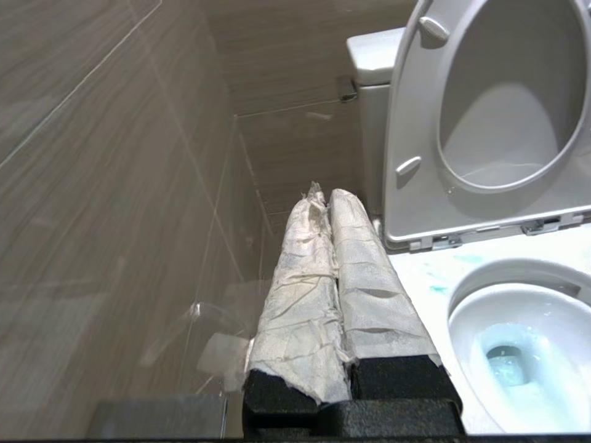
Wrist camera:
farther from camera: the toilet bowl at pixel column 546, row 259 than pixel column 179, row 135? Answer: Yep
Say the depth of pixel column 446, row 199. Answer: 27.2 inches
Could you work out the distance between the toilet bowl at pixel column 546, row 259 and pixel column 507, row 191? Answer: 5.2 inches
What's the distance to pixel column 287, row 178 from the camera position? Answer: 42.0 inches
